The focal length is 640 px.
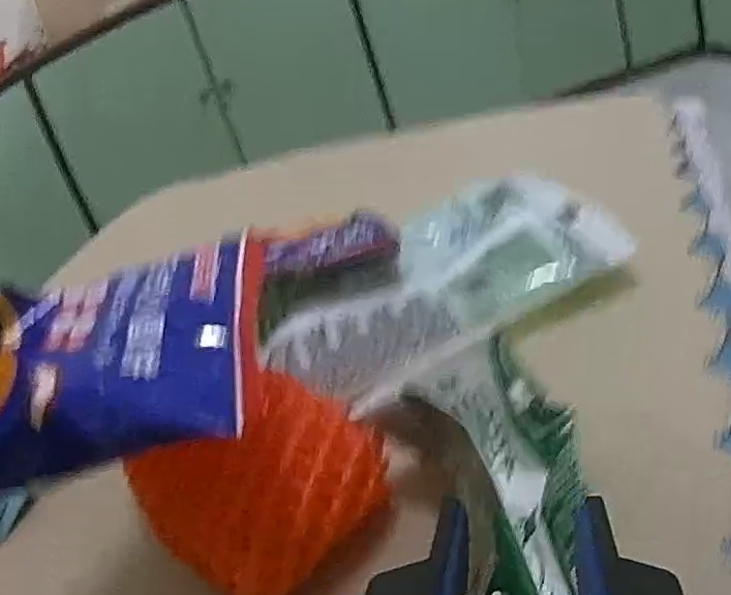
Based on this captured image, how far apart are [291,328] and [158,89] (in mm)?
1483

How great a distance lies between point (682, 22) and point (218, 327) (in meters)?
2.547

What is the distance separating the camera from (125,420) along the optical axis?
0.144 meters

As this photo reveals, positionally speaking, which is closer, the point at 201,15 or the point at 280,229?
the point at 280,229

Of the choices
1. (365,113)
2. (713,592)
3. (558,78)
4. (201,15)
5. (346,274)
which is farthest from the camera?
(558,78)

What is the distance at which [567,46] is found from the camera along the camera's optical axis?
1.954m

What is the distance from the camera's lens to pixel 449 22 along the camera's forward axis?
177.5 centimetres

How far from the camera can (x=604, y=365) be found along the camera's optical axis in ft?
0.699

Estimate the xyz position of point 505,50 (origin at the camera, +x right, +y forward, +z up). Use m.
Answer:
(0.406, 1.876, 0.789)

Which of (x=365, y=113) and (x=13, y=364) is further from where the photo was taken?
(x=365, y=113)

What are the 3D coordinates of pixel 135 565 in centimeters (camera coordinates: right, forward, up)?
(-9.4, 22.0, -9.8)

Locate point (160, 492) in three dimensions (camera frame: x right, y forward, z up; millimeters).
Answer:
(-69, 194, -60)

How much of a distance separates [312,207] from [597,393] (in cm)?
29.1

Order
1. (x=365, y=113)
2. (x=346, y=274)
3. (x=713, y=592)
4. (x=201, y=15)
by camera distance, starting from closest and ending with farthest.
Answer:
(x=713, y=592), (x=346, y=274), (x=201, y=15), (x=365, y=113)

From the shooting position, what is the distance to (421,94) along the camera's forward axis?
1.838 m

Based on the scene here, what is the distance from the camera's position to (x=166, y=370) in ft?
0.508

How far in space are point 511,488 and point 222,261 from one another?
0.116m

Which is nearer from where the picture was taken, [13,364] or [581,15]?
[13,364]

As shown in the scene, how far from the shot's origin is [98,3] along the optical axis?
1587 millimetres

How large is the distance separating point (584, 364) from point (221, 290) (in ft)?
0.423

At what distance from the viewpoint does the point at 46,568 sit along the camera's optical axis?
9.37 inches

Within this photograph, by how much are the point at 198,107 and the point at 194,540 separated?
5.228 feet

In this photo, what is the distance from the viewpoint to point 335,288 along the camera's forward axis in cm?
30.0
